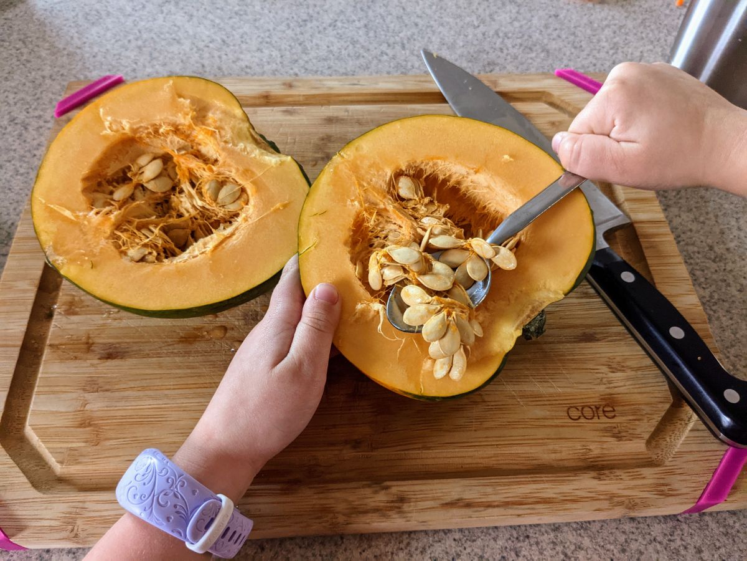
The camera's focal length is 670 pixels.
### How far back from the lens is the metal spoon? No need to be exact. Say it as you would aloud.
thirty-eight centimetres

